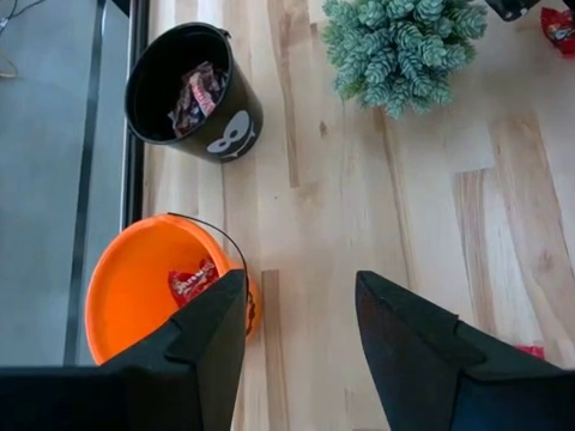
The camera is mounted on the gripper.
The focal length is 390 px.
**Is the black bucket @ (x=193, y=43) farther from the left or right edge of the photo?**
Right.

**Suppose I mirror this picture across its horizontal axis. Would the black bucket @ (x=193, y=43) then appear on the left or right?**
Left.

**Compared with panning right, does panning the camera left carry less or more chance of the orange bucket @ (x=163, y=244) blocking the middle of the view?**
More.

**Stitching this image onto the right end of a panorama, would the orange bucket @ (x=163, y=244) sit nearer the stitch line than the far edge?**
Yes.

